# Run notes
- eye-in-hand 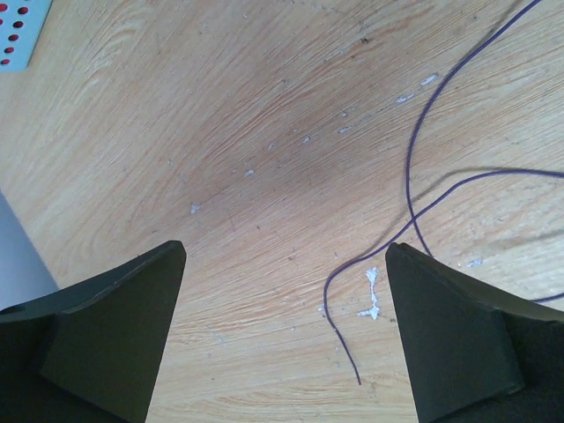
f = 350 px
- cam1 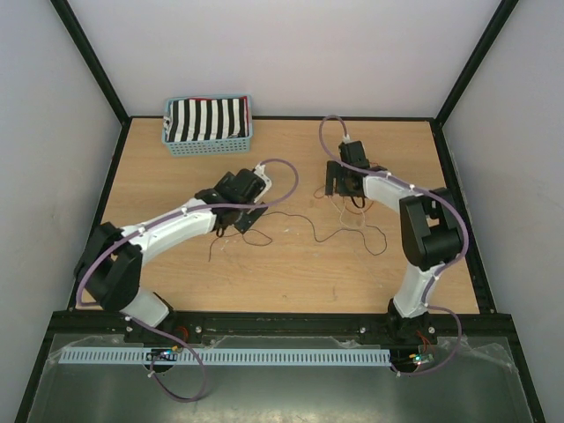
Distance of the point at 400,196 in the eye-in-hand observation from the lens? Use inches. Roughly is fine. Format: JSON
{"value_in": 8}
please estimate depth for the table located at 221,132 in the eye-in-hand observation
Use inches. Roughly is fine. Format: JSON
{"value_in": 10}
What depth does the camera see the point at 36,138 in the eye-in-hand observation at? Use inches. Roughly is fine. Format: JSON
{"value_in": 15}
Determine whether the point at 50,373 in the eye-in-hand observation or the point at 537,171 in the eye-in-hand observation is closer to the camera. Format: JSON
{"value": "point at 50,373 in the eye-in-hand observation"}
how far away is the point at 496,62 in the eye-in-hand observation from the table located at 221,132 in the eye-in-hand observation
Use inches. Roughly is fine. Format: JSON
{"value_in": 7}
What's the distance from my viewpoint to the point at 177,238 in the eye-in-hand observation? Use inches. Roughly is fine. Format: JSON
{"value_in": 12}
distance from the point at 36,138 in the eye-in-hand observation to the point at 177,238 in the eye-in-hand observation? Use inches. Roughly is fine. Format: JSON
{"value_in": 8}
